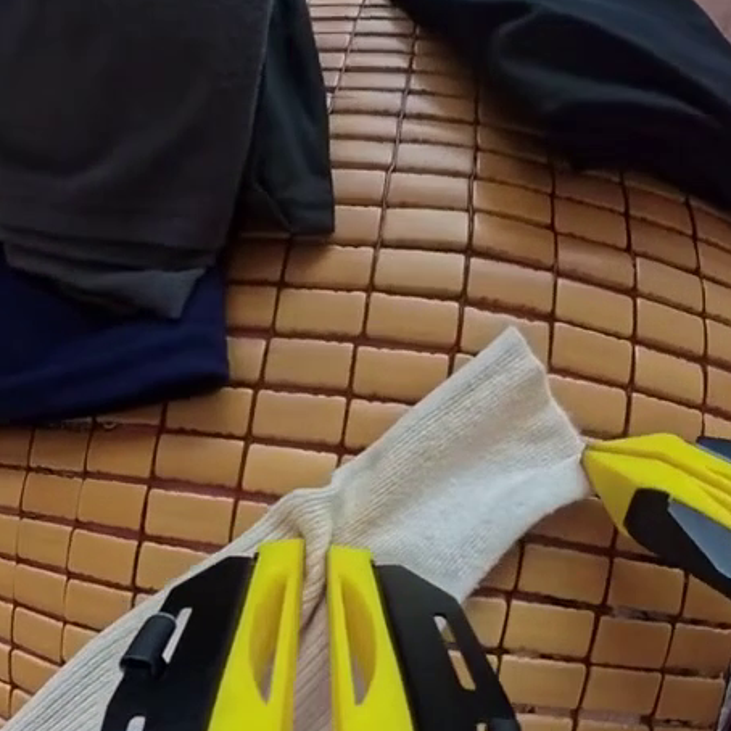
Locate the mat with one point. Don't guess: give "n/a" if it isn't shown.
(x=512, y=239)
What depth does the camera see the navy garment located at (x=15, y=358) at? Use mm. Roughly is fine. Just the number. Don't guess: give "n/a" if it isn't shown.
170
